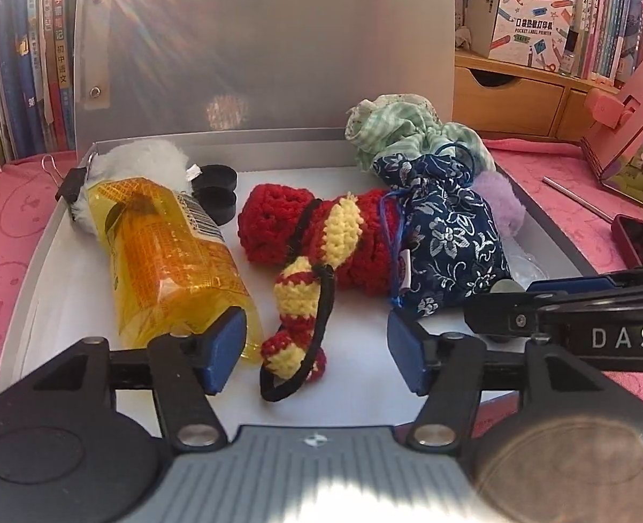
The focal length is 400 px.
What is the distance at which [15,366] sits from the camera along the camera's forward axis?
0.396 feet

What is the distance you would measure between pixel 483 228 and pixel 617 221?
0.649 ft

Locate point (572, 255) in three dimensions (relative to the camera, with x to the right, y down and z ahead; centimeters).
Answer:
(15.7, -0.1, 21.6)

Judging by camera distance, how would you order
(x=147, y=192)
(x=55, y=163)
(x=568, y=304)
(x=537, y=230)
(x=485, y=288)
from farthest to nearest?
(x=55, y=163)
(x=537, y=230)
(x=485, y=288)
(x=147, y=192)
(x=568, y=304)

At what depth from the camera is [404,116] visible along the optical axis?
0.278 m

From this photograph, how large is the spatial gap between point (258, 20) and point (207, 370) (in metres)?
0.277

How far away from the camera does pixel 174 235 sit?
163mm

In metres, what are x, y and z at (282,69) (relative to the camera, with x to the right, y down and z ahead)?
(-0.031, -0.152, 0.292)

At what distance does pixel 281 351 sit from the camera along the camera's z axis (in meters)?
0.158

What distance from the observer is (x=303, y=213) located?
0.643 feet

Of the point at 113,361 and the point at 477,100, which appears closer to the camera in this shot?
the point at 113,361

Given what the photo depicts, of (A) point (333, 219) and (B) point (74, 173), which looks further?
(B) point (74, 173)

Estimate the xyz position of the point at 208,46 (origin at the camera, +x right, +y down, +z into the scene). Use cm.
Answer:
(-8.7, -16.4, 26.8)

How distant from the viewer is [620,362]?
9.1 centimetres

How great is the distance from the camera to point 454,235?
19.6 centimetres

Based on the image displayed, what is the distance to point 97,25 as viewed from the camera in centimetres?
22.8

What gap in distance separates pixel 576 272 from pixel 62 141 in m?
0.407

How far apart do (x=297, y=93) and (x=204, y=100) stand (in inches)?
2.97

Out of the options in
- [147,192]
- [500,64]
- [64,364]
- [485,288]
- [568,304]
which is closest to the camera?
[64,364]

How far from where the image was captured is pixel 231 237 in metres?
0.238

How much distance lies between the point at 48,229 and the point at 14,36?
0.190m

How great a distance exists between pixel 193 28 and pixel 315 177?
15.3 cm
